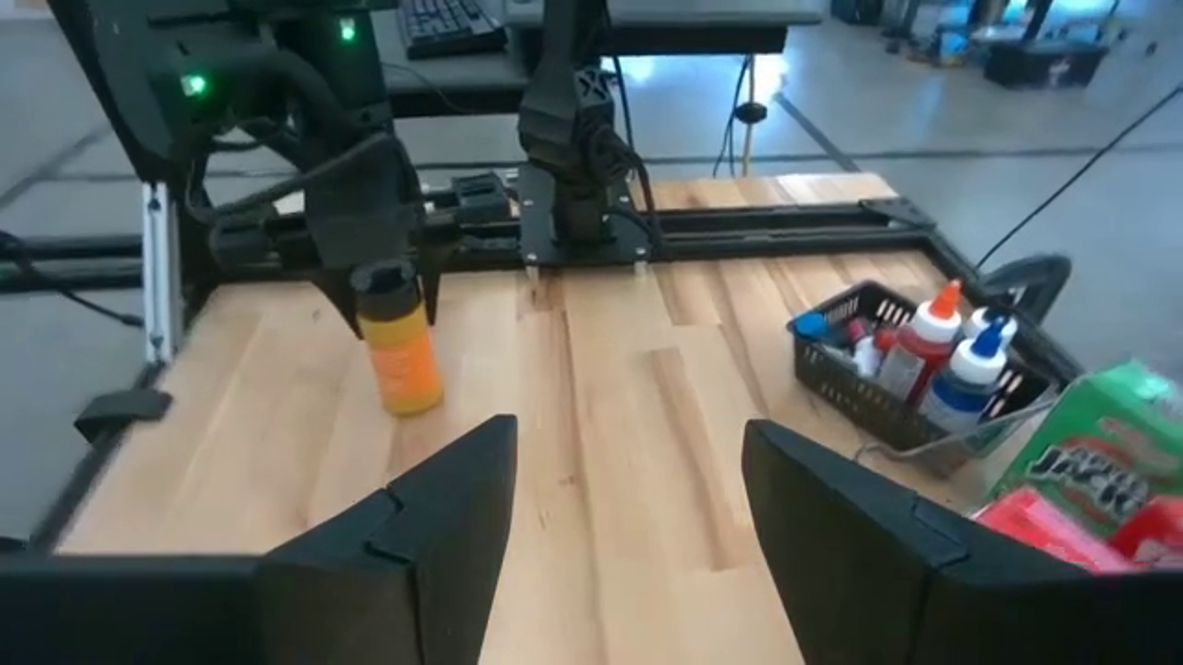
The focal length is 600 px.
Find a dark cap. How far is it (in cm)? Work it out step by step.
Position in the image: (383, 279)
Edges: (358, 297), (419, 283)
Size in the image = √((419 - 358)² + (297 - 283)²) = 63 px
Real size ≈ 4.0 cm
Depth = focal length · real size / size in the image = 600 · 4.0 / 63 = 38.1 cm
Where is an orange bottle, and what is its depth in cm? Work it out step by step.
Position in the image: (392, 316)
Edges: (367, 344), (428, 330)
Size in the image = √((428 - 367)² + (344 - 330)²) = 63 px
Real size ≈ 4.2 cm
Depth = focal length · real size / size in the image = 600 · 4.2 / 63 = 40.0 cm
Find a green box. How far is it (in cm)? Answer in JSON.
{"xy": [1098, 460], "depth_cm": 32.3}
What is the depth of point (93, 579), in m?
0.03
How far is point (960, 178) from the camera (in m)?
2.78
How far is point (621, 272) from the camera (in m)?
0.60
